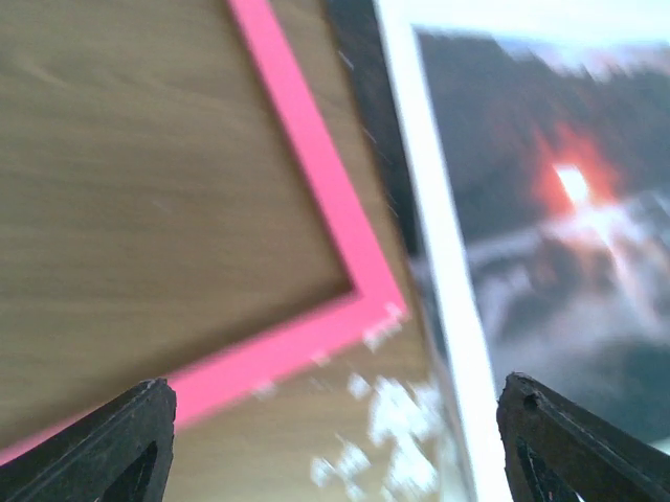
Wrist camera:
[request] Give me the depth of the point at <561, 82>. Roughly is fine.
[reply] ~0.31 m
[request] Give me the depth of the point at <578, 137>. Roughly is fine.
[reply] ~0.31 m
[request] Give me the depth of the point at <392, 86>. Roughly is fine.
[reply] ~0.27 m
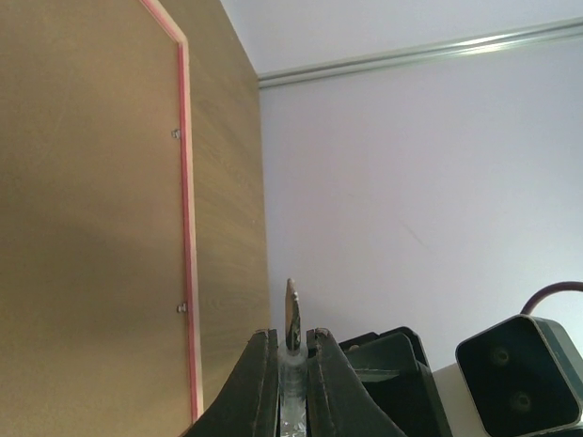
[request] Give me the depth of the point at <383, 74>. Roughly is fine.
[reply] ~0.84 m
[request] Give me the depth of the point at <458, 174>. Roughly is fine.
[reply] ~0.75 m
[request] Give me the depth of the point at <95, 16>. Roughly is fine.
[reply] ~0.28 m
